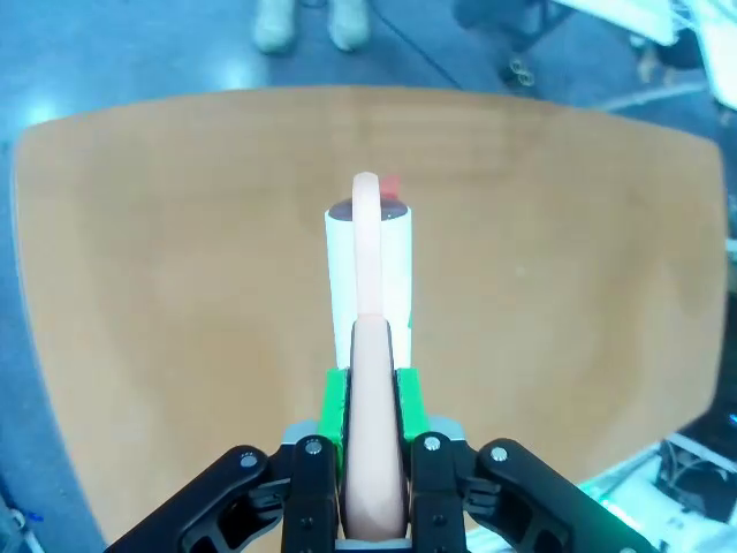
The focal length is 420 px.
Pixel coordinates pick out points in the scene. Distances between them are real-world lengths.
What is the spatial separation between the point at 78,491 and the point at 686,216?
188.9cm

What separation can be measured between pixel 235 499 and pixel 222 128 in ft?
1.219

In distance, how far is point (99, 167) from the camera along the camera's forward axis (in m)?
0.345

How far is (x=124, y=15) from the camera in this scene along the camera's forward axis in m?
0.956

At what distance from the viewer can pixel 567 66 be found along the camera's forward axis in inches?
55.88

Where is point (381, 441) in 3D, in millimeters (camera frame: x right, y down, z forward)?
(4, 45, 112)

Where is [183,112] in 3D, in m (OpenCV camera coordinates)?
(-0.183, -0.169, 0.363)

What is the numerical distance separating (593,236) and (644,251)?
132mm

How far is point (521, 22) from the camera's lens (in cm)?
134.1

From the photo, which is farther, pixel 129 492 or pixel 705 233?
pixel 705 233

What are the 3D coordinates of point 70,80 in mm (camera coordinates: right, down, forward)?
(-909, -620, 933)

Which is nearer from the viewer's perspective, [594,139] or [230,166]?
[230,166]

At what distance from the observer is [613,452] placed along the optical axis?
0.605 m

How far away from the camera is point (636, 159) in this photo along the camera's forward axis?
545 millimetres

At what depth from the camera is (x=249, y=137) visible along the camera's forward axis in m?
0.387

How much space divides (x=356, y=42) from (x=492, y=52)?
0.529 metres

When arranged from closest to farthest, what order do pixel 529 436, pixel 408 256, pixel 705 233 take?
pixel 408 256
pixel 529 436
pixel 705 233

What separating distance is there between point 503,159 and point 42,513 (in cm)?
182.0

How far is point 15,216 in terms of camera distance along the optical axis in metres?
0.320

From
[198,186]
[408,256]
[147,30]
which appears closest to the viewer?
[408,256]

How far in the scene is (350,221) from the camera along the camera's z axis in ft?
0.580

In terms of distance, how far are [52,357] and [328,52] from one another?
1159mm

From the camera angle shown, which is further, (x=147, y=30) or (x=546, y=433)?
(x=147, y=30)
